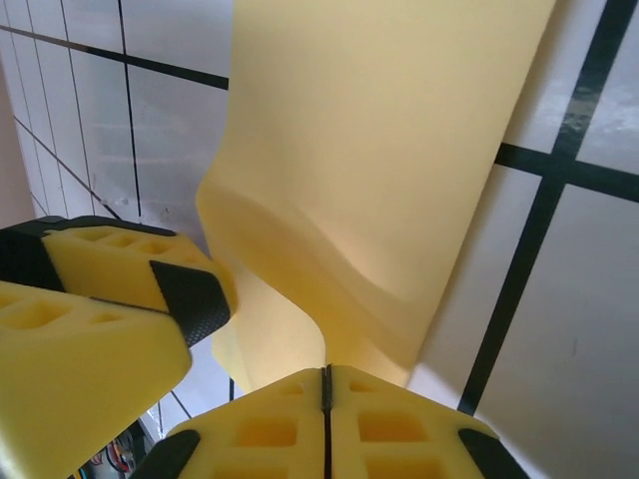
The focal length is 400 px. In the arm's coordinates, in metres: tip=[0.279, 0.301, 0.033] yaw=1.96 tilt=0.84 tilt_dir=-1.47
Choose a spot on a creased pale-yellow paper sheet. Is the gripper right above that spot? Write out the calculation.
Creased pale-yellow paper sheet: at (371, 105)
Where the gripper would land: (381, 358)
Offset right in the image ≈ -0.004 m
Offset up in the image ≈ 0.064 m
Image right, in the arm's axes = (cos(yaw), sin(yaw)) = (cos(1.96), sin(1.96)) = (-0.379, 0.925)
Image up, in the arm's axes = (-sin(yaw), cos(yaw)) = (-0.925, -0.379)
Move = offset right × image right + offset up × image up = -0.004 × (-0.379, 0.925) + 0.064 × (-0.925, -0.379) = (-0.058, -0.028) m
Target = tip + move = (0.279, 0.301) + (-0.058, -0.028) = (0.221, 0.273) m
Length of the move = √((-0.058)² + (-0.028)²) = 0.064 m
Lined up (within 0.02 m)? 0.064 ≥ 0.02, so no
